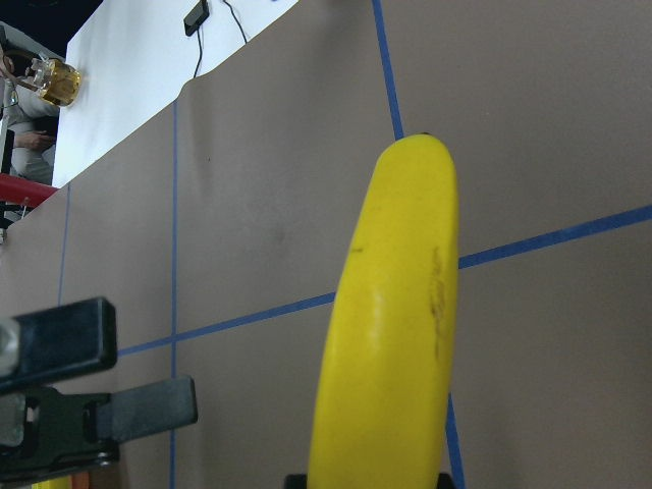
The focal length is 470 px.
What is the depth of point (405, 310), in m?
0.141
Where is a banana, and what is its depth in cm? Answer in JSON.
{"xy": [388, 351], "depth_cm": 13.6}
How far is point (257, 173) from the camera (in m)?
0.615
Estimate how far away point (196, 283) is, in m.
0.656
